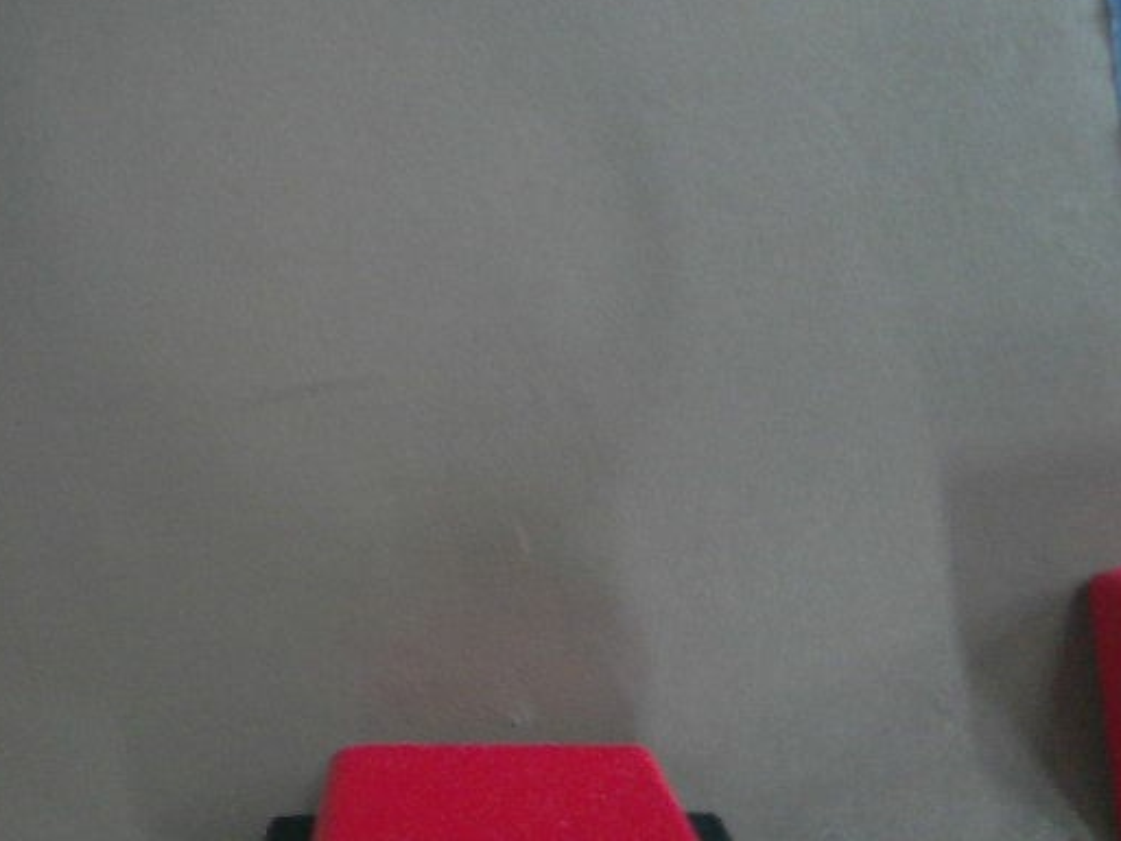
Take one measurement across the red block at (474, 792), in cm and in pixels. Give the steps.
Real size: about 4.9 cm
Edges: (326, 792), (671, 792)
Size in pixels = 671 - 326 = 345 px
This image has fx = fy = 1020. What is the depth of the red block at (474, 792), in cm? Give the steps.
Depth = focal length * real size / size in pixels = 1020 * 4.9 / 345 = 14.5 cm
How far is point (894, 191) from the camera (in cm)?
16.6
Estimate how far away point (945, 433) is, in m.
0.166
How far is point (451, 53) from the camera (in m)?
0.164
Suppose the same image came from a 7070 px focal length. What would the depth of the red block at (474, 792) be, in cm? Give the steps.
Depth = focal length * real size / size in pixels = 7070 * 4.9 / 345 = 100.4 cm
